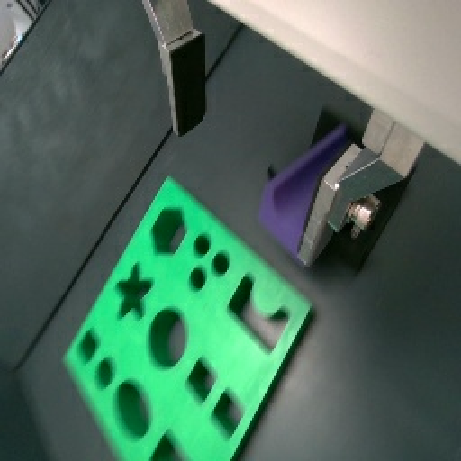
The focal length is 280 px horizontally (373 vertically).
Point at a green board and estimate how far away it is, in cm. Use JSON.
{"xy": [189, 334], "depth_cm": 32.7}
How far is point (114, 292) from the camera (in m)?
0.37
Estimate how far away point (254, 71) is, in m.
0.45
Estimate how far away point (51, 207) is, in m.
0.43
